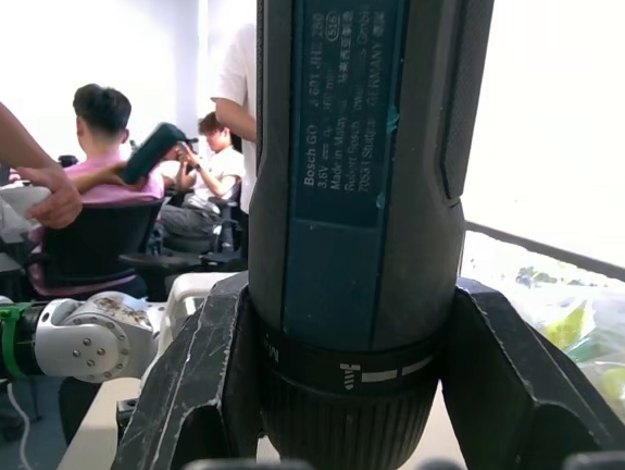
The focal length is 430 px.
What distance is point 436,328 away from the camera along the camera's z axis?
0.073 m

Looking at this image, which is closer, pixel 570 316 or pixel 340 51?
pixel 340 51

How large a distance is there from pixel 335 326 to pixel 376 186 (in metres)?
0.023

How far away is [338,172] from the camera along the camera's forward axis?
6.1cm

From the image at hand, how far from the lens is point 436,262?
6.7 centimetres

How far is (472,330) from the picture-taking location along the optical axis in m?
0.072

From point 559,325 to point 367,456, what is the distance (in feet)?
1.847

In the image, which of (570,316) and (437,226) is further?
(570,316)

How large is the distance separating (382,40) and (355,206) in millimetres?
23

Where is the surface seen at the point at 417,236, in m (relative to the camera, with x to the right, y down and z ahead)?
(0.016, 0.000, 0.063)

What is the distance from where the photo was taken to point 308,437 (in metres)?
0.080

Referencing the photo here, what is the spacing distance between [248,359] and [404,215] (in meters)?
0.036

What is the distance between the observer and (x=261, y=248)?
72 mm

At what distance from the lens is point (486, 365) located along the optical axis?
6.6 cm

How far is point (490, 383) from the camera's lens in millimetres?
65

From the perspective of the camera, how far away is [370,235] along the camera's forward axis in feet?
0.206

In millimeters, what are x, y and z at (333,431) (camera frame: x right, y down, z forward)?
(4, 35, 77)

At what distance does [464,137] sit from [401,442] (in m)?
0.059

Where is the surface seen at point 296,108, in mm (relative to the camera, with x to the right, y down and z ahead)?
(-2, -18, 61)

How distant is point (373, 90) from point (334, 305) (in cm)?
3.2

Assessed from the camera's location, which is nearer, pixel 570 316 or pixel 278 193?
pixel 278 193
